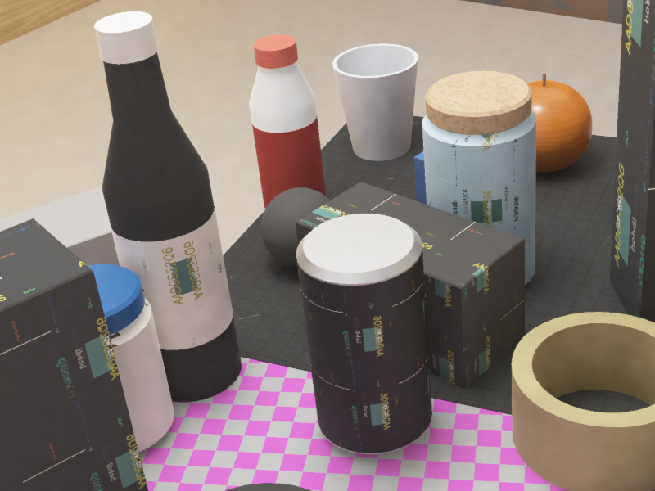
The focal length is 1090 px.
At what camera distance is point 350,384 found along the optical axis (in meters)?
0.58

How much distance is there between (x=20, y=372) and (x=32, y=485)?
0.06 m

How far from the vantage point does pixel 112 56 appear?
1.844ft

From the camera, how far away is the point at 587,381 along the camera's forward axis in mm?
635

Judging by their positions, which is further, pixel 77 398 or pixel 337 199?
pixel 337 199

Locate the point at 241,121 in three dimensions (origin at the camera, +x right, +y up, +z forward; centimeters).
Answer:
(-23.1, 33.2, 292.4)

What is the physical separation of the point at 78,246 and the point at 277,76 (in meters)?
0.18

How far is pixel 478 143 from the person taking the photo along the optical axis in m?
0.66

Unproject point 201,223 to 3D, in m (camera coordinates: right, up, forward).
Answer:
(-0.071, 0.012, 0.611)

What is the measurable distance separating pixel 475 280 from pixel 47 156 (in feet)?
7.85

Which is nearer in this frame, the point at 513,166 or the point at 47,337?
the point at 47,337

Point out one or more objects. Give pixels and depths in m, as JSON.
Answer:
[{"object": "can", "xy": [367, 331], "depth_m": 0.558}, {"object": "bottle", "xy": [284, 120], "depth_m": 0.767}, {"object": "jar", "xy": [483, 153], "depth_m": 0.660}]

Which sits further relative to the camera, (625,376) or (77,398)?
(625,376)

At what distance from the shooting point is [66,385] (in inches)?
19.30

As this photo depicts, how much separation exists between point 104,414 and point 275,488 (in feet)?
0.34

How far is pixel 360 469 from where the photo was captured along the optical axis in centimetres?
60.1

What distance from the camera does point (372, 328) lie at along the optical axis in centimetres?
55.8

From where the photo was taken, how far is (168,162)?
0.59 m
